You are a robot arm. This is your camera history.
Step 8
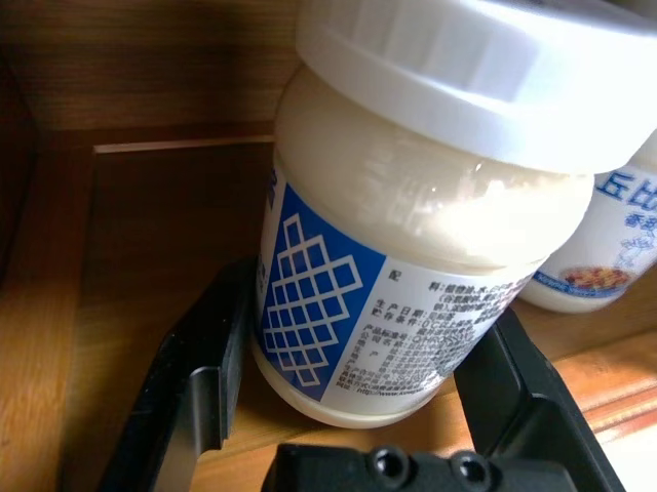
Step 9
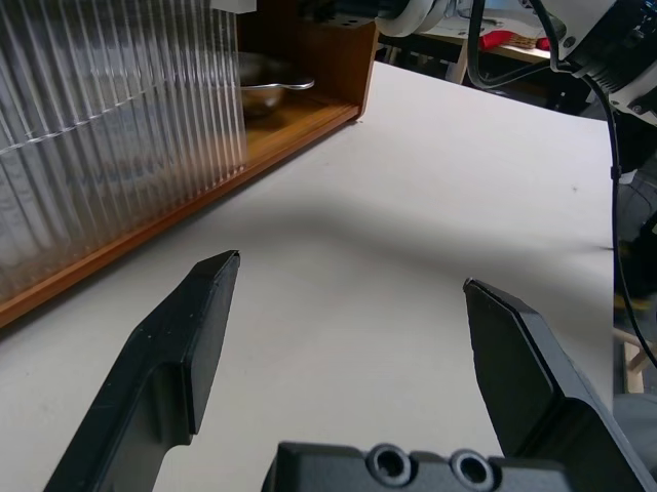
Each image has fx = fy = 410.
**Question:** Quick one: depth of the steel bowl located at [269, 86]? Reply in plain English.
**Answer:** The depth of the steel bowl located at [269, 86] is 40.6 cm.

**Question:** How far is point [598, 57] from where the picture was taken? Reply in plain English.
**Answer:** Judging by eye, point [598, 57] is 25.4 cm from the camera.

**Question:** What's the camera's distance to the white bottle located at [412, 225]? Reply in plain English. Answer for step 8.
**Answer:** Measured from the camera, the white bottle located at [412, 225] is 5.8 cm away.

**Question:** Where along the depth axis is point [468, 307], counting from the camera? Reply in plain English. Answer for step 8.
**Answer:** The depth of point [468, 307] is 6.7 cm.

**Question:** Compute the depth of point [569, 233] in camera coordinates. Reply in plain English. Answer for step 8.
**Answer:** Point [569, 233] has a depth from the camera of 6.6 cm.

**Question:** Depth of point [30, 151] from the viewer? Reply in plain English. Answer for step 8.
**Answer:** Measured from the camera, point [30, 151] is 16.1 cm away.

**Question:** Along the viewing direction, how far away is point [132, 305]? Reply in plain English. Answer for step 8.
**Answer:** Seen from the camera, point [132, 305] lies at a depth of 12.5 cm.

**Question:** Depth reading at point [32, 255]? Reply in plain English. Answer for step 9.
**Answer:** Point [32, 255] is at a depth of 21.0 cm.

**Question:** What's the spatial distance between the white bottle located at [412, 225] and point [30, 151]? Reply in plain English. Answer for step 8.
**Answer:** Measured in 3D, the distance from the white bottle located at [412, 225] to point [30, 151] is 17.1 cm.

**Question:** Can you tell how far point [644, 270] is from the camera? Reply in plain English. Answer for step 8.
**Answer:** The range from the camera to point [644, 270] is 12.4 cm.

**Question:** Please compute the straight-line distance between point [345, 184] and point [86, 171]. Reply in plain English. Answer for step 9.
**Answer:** The actual distance between point [345, 184] and point [86, 171] is close to 22.0 cm.

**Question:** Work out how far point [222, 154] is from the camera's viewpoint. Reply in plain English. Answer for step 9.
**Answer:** Point [222, 154] is at a depth of 30.4 cm.

